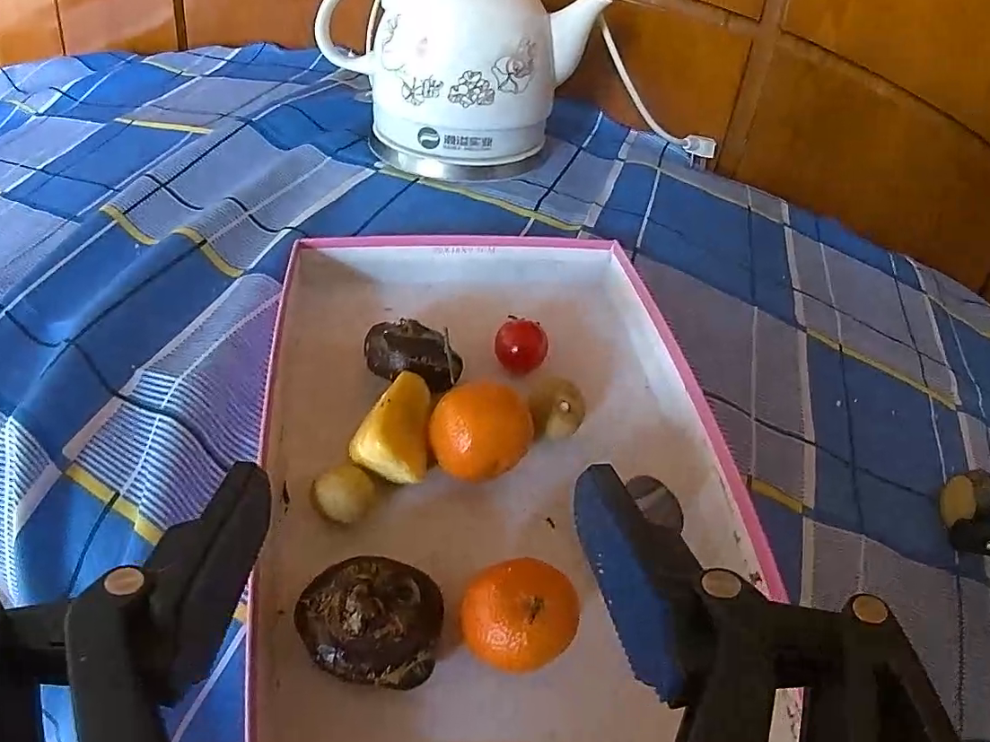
> Edge to edge, how wide is the small red fruit at [520, 343]?
A: 2 in B: 1 in
B
> Give the depth of the small red fruit at [520, 343] relative to the camera.
A: 16 in B: 10 in
B
> Which is farther out, the yellow wedge at [394, 440] or the white kettle at [459, 76]?
A: the white kettle B: the yellow wedge
A
